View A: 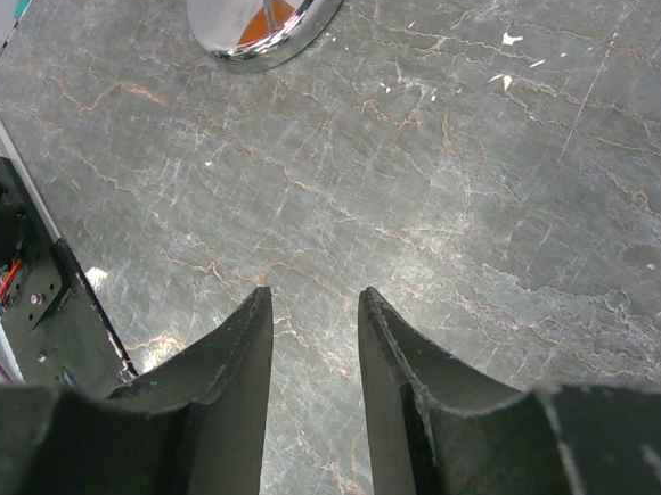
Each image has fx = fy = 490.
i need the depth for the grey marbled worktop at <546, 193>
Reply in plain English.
259 millimetres from the camera.
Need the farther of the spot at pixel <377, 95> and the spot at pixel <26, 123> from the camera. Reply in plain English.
The farther one is the spot at pixel <26, 123>.
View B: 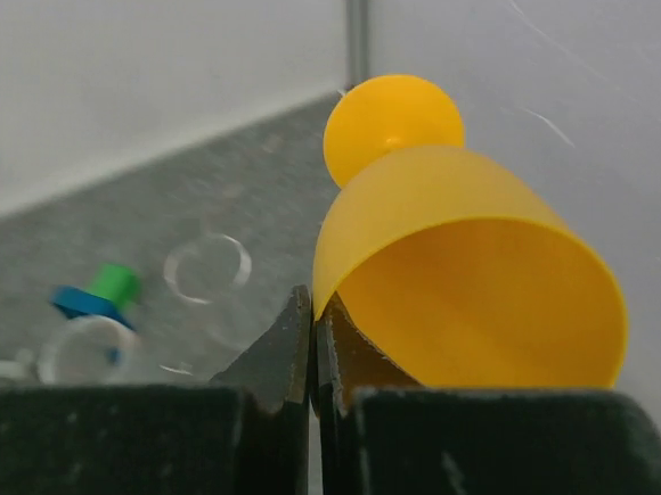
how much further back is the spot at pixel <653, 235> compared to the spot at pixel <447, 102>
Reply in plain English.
Close to 140 millimetres.
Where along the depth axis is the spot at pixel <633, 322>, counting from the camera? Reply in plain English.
The depth is 444 millimetres.
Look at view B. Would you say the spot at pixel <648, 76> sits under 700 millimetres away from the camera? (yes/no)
Yes
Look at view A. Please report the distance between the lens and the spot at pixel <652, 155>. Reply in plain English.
Roughly 238 millimetres from the viewpoint.
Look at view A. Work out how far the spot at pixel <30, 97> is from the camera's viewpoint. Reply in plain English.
The spot at pixel <30, 97> sits about 522 millimetres away.
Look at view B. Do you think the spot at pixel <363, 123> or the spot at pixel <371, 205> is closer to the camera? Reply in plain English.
The spot at pixel <371, 205>, by the look of it.
